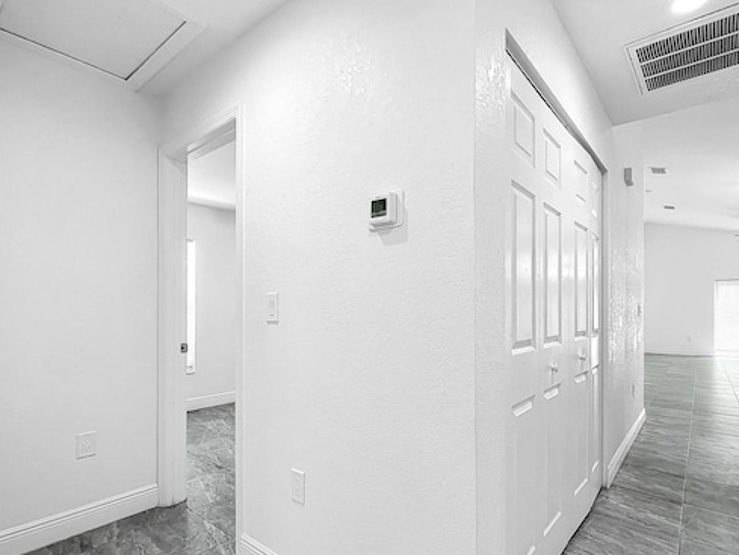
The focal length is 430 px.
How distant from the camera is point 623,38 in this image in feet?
6.57

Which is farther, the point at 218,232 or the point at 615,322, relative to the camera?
the point at 218,232

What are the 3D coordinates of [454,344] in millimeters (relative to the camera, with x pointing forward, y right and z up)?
(1245, 254, -199)

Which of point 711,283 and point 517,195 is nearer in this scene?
point 517,195

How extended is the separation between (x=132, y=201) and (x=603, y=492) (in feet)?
11.1

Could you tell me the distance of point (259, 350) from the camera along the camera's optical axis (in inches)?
76.7

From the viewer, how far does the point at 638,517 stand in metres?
2.20

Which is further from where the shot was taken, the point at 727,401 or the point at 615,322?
the point at 727,401

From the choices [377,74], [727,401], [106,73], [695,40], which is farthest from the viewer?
[727,401]

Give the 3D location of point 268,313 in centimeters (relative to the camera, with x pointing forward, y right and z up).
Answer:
(191, -43, -16)

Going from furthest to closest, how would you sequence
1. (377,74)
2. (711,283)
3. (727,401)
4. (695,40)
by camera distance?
(711,283), (727,401), (695,40), (377,74)

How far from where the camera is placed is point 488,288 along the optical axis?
1286mm

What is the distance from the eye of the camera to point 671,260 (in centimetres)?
974

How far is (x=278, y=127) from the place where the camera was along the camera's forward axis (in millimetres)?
1934

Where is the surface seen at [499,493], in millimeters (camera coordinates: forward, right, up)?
(1279, 411, -681)

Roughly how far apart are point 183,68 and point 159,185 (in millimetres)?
684

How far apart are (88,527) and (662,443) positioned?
13.6ft

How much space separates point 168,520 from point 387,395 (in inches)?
72.5

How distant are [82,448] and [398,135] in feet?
7.74

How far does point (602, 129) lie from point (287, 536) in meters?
2.80

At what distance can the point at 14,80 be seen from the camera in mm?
2362

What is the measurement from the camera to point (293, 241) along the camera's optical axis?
5.97ft

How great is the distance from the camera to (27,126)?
2.39 metres
